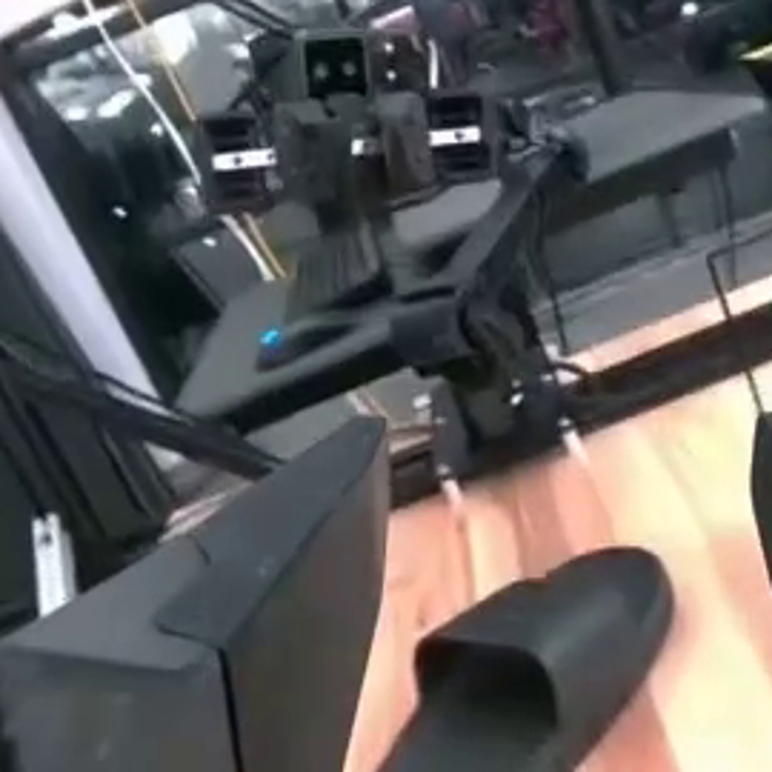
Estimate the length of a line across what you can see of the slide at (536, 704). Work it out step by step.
Actual size ≈ 9.5 cm
Opposite edges: (439, 628), (592, 747)
Apparent size = √((592 - 439)² + (747 - 628)²) = 194 px
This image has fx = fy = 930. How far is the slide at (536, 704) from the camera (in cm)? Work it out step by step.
Depth = focal length × actual size / apparent size = 930 × 9.5 / 194 = 45.5 cm
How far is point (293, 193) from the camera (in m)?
0.576
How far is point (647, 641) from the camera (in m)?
0.486
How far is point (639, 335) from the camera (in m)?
0.922
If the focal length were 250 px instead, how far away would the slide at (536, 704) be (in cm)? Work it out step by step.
Depth = focal length × actual size / apparent size = 250 × 9.5 / 194 = 12.2 cm
